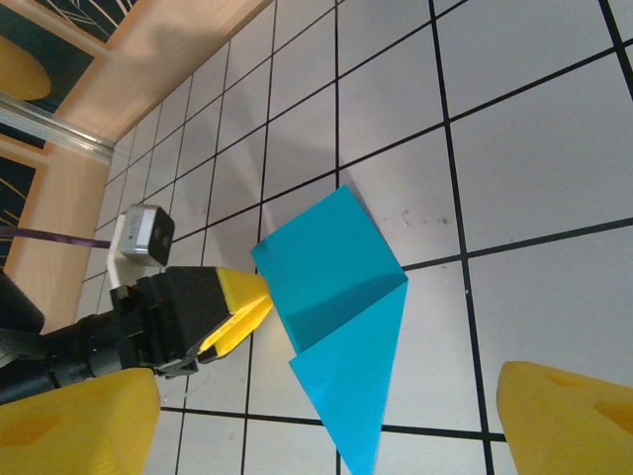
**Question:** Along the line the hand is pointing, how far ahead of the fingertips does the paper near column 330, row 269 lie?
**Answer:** Estimated 0.187 metres.

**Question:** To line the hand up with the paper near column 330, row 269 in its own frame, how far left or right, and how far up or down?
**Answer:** Go 0.008 metres to the right and 0.078 metres down.

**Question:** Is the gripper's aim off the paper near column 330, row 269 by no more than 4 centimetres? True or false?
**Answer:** False

